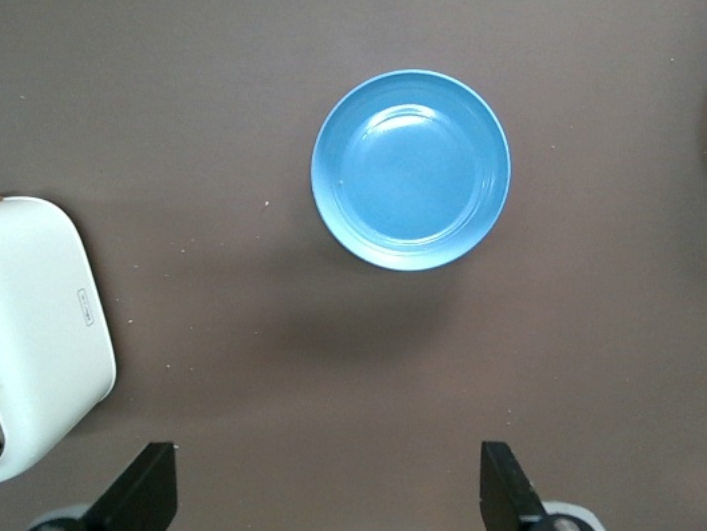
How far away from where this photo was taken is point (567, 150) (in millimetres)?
534

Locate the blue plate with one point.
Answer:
(411,170)

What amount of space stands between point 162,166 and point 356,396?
329mm

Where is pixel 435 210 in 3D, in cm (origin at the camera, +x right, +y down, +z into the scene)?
(8.6, -5.8, 53.7)

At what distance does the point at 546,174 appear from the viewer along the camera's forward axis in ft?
1.769

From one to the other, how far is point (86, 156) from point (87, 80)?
7.4 centimetres

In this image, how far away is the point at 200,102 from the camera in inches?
20.27

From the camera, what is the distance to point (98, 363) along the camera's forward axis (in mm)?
526

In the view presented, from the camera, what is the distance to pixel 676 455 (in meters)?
0.624

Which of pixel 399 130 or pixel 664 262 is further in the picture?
pixel 664 262

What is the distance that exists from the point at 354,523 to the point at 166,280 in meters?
0.370

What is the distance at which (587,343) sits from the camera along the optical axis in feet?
1.924

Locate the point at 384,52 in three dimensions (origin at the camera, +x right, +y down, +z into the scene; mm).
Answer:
(31, -211, 507)

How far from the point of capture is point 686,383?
60.1cm

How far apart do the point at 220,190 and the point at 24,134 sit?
0.201m

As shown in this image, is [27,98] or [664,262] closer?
[27,98]

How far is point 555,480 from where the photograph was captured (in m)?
0.628

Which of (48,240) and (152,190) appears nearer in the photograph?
(48,240)
